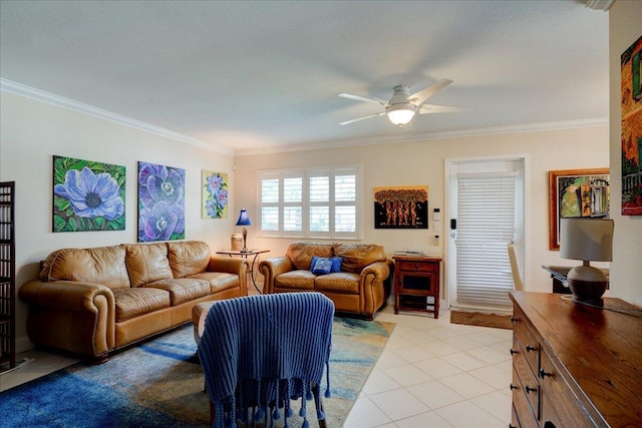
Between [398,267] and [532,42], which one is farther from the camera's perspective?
[398,267]

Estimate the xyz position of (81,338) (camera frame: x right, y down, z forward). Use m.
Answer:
(-2.03, 1.06, 2.87)

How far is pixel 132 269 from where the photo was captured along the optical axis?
3.84 m

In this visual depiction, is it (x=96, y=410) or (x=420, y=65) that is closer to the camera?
(x=96, y=410)

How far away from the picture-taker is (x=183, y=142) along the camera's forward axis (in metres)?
4.99

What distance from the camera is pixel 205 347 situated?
163 centimetres

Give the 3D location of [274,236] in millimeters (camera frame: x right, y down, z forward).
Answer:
(-796, 377, 5762)

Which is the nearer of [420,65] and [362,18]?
[362,18]

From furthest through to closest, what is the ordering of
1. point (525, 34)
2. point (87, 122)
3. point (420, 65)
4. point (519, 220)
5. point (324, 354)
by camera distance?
point (519, 220) > point (87, 122) > point (420, 65) > point (525, 34) > point (324, 354)

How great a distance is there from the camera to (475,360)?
9.93 feet

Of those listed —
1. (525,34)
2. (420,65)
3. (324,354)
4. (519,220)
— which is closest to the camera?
(324,354)

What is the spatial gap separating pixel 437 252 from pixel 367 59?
304cm

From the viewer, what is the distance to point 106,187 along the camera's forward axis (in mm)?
3875

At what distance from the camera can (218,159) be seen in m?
5.70

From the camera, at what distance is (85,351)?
2865 mm

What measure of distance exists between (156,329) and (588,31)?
428 centimetres

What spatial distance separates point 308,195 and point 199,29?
3516 mm

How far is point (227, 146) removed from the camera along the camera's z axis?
18.9ft

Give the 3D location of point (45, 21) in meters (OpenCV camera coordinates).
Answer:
(-1.70, -1.19, 2.09)

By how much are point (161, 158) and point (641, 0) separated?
15.7 ft

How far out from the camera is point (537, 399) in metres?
1.25

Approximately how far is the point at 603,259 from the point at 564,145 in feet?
11.1

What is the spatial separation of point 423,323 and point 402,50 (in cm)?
308
